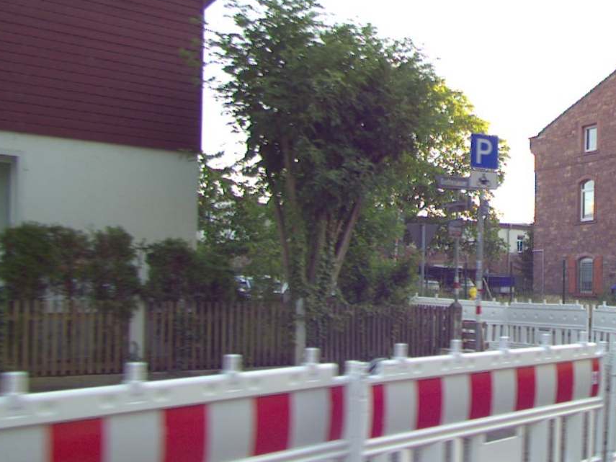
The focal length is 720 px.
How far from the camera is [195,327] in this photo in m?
9.71

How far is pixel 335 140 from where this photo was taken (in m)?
10.4

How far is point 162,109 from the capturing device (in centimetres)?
1130

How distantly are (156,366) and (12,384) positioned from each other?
1579 millimetres

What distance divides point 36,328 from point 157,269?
1.50 m

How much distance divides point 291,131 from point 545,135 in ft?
100

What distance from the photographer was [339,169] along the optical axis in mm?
9598

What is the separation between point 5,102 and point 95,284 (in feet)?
9.29

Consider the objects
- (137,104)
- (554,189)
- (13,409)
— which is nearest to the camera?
(13,409)

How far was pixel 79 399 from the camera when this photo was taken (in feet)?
28.5

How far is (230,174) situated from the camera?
34.1ft

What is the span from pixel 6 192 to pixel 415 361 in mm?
6232

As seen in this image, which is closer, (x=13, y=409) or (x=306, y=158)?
(x=13, y=409)

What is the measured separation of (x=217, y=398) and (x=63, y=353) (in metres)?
1.85

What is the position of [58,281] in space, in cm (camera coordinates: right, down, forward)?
(-287, 59, 914)

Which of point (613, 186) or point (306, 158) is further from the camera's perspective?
point (613, 186)

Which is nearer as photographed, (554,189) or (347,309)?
(347,309)

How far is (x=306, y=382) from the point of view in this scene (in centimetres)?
1003

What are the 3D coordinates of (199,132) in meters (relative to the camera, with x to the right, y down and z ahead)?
(-1.56, -1.43, 11.51)

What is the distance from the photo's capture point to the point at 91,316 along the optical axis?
30.3ft

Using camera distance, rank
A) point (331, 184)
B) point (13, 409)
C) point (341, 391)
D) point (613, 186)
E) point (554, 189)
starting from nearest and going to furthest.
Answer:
point (13, 409) → point (341, 391) → point (331, 184) → point (613, 186) → point (554, 189)

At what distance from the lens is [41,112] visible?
10.6 metres

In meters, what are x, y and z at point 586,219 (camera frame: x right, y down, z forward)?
(13.78, -0.63, 33.87)
